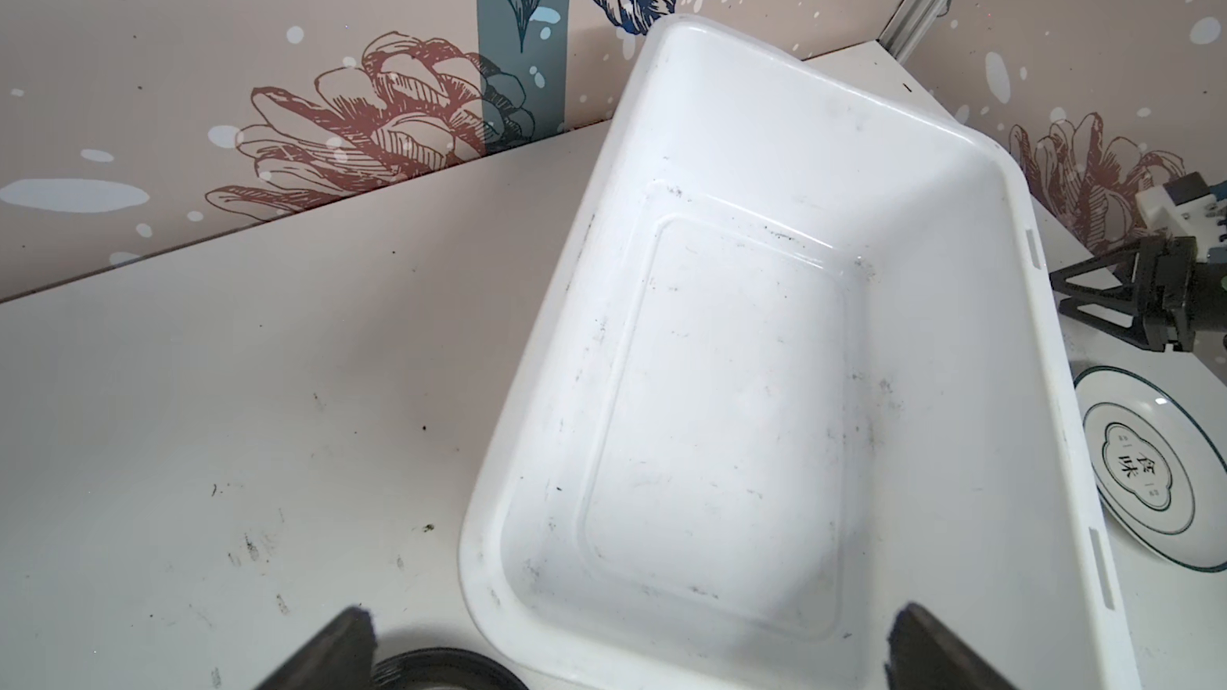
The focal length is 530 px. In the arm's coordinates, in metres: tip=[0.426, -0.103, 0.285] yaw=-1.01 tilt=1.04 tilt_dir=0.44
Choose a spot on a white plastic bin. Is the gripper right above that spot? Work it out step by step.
White plastic bin: pixel (787, 447)
Going straight down, the gripper lands at: (555, 661)
Gap right in the image ≈ 0.188 m
Gap up in the image ≈ 0.142 m
Image right, in the arm's axes = (cos(yaw), sin(yaw)) = (cos(-1.01), sin(-1.01)) = (0.532, -0.847)
Image up, in the arm's axes = (-sin(yaw), cos(yaw)) = (0.847, 0.532)
Move = gap right * image right + gap up * image up = 0.188 * (0.532, -0.847) + 0.142 * (0.847, 0.532) = (0.220, -0.084) m
New position = tip + move = (0.426, -0.103) + (0.220, -0.084) = (0.646, -0.187) m
Distance to move = sqrt(0.220^2 + (-0.084)^2) = 0.235 m
Lined up (within 0.02 m)? 0.235 >= 0.02, so no
